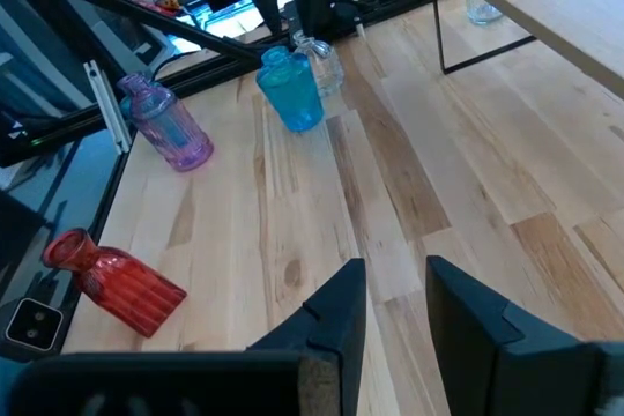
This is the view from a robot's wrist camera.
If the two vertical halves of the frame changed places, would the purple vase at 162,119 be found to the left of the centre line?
no
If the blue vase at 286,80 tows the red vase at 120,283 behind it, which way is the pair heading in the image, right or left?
right
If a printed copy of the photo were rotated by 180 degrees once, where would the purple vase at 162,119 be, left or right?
right
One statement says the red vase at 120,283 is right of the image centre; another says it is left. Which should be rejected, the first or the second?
the first
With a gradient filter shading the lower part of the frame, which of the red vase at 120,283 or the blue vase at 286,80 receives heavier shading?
the red vase
